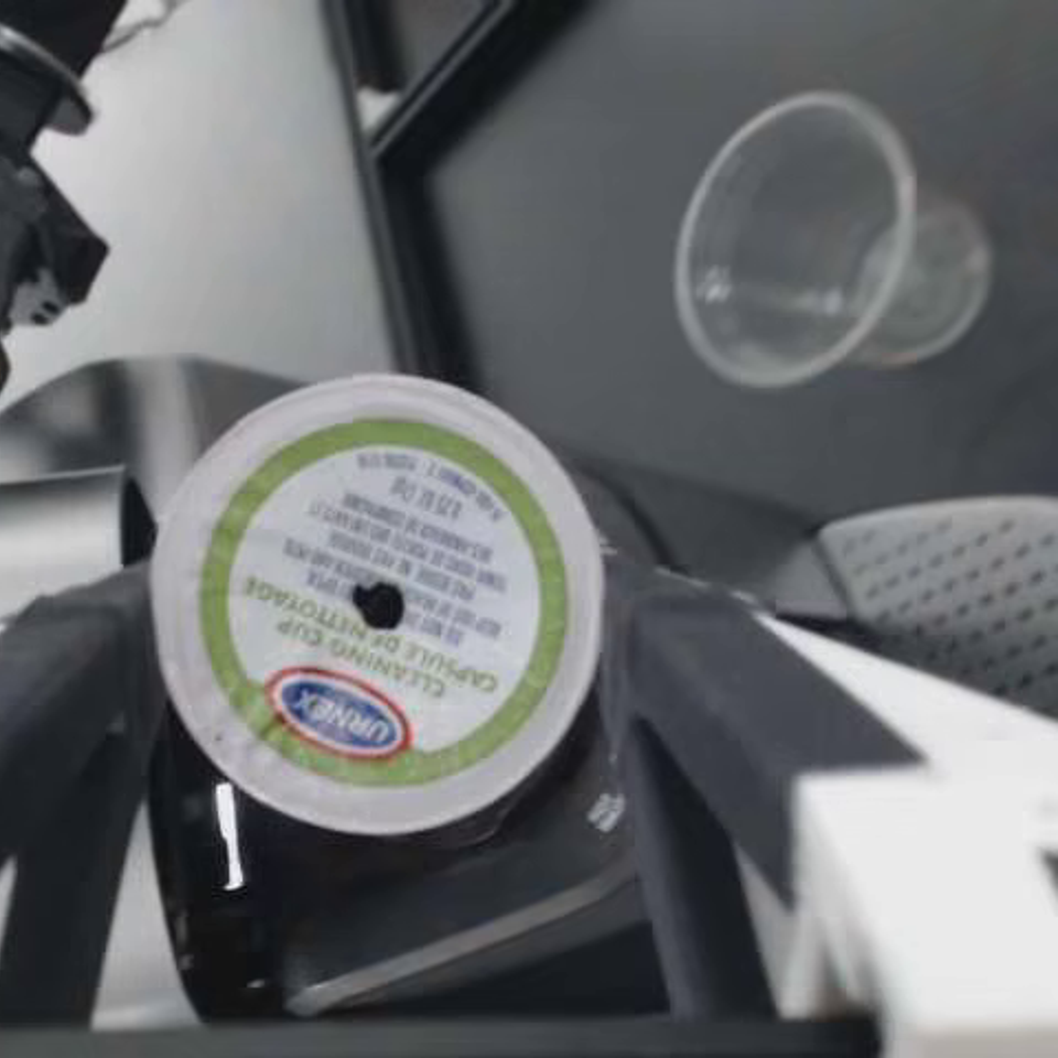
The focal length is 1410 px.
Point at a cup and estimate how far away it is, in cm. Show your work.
Location: (821, 263)
Edge pixels: (719, 154), (906, 365)
Size in the image = √((906 - 719)² + (365 - 154)²) = 282 px
Actual size ≈ 10.1 cm
Depth = focal length × actual size / size in the image = 1410 × 10.1 / 282 = 50.5 cm
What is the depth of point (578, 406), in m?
0.630
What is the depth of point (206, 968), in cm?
24.5
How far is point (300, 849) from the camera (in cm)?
25.0
